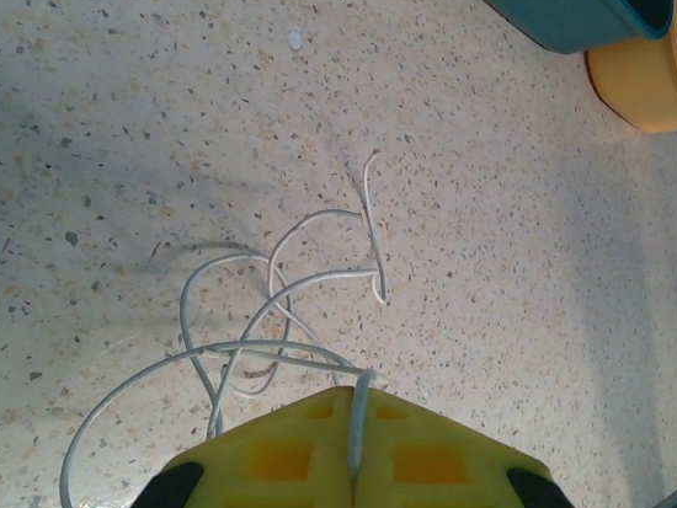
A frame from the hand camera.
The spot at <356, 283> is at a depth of 21 centimeters.
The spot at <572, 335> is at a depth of 33 centimeters.
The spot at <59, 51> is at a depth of 14 centimeters.
